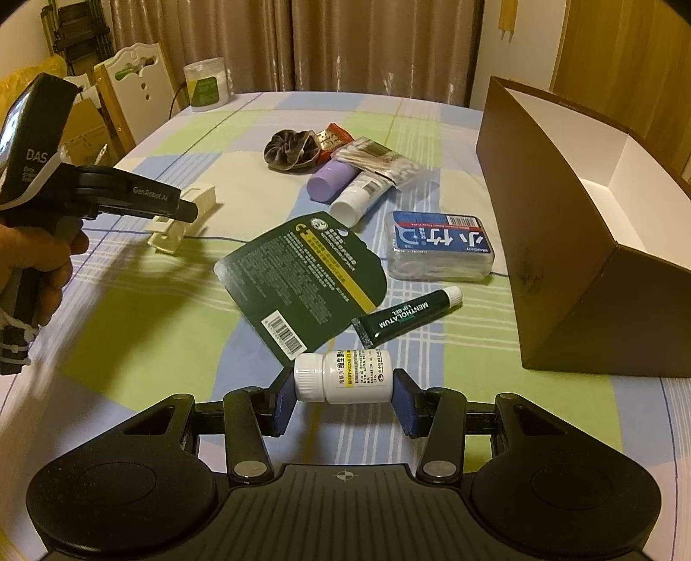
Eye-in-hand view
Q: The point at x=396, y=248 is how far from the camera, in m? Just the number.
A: 0.233
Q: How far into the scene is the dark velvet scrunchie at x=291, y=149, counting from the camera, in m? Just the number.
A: 0.326
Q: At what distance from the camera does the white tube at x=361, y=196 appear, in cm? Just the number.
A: 28.0
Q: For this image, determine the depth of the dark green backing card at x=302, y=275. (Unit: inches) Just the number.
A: 8.8
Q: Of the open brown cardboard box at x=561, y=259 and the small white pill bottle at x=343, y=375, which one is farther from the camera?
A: open brown cardboard box
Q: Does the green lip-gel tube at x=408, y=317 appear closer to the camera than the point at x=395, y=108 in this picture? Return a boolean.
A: true
